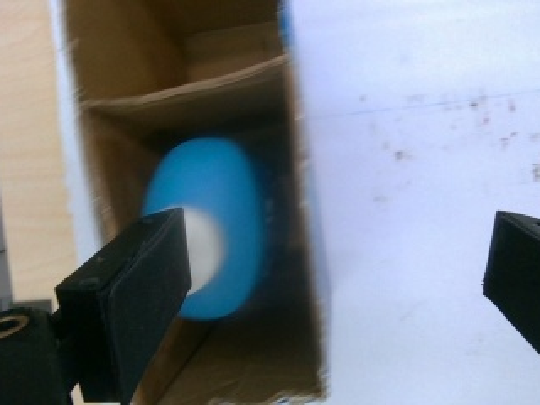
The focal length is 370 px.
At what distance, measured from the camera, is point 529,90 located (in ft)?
0.949

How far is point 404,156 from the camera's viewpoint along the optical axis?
30.6 cm

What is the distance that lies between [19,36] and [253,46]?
0.235m

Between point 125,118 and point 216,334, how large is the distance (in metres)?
0.168

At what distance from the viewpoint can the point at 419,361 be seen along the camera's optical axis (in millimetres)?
312

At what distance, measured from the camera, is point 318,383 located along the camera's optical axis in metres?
0.171

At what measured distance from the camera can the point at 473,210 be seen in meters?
0.300

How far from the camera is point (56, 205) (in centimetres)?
37.5

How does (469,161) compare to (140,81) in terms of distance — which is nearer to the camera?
(140,81)

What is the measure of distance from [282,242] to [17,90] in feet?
0.983

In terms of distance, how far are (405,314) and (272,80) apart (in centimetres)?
24.0

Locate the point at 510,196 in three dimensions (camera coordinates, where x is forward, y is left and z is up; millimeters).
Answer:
(295, -205, 5)

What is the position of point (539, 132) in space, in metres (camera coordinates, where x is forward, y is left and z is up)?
(0.289, -0.227, 0.059)

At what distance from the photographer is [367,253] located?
314 mm

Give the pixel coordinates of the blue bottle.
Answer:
[211, 228]

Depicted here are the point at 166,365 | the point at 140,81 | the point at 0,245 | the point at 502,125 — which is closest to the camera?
the point at 166,365

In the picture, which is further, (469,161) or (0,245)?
(0,245)

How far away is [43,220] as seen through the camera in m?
0.378
